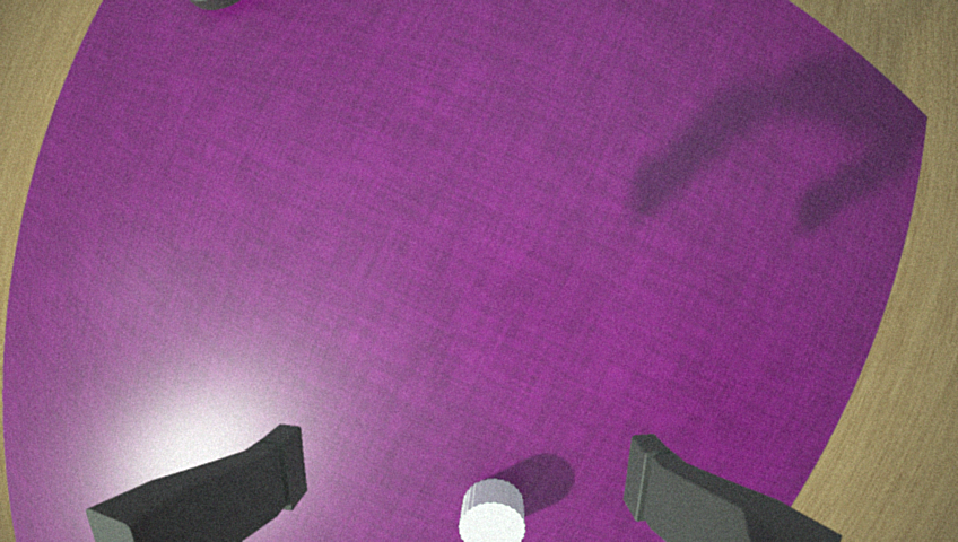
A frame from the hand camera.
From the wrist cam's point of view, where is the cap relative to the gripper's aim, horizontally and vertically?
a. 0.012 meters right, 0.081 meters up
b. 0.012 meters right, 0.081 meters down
b
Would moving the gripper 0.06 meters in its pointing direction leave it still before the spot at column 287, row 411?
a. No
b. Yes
b
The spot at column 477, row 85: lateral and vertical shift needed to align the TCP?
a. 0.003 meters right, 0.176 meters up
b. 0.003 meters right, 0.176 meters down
a
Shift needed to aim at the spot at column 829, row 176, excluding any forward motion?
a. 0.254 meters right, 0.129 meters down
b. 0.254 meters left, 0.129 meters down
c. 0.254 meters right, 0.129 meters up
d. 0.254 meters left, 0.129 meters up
c
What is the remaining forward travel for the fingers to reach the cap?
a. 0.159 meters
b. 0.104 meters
b
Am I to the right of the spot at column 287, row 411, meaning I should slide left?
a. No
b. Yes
b
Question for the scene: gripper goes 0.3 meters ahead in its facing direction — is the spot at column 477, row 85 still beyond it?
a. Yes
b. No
b
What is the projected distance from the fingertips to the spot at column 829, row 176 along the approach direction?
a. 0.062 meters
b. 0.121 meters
b
